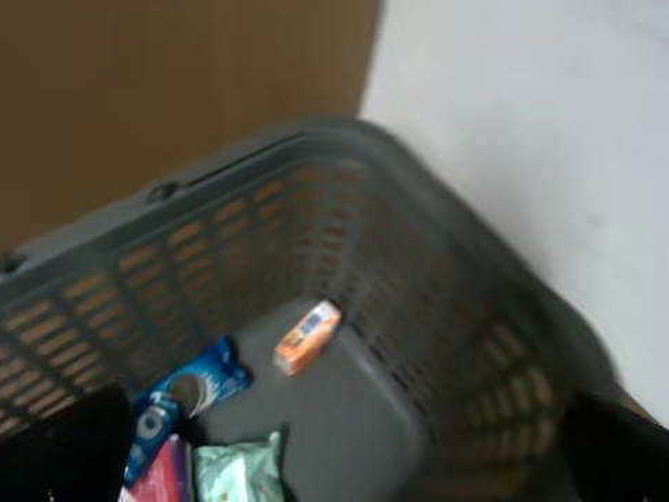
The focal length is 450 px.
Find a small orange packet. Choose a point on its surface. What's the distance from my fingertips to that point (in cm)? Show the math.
Where the fingertips would meet: at (340, 412), depth ≈ 9.5 cm
Small orange packet: at (308, 336), depth ≈ 48.4 cm
Ahead = object depth - fingertip depth = 48.4 - 9.5 = 38.9 cm
Right of the fingertips ≈ -3.8 cm
Down from the fingertips ≈ 5.7 cm
Straight-line distance = sqrt(ahead^2 + right^2 + down^2) = sqrt(38.9^2 + (-3.8)^2 + 5.7^2) = 39.5 cm
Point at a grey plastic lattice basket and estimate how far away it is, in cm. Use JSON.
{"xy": [356, 176], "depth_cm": 38.1}
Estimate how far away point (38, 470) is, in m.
0.071
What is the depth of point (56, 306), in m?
0.305
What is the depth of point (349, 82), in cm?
60.6
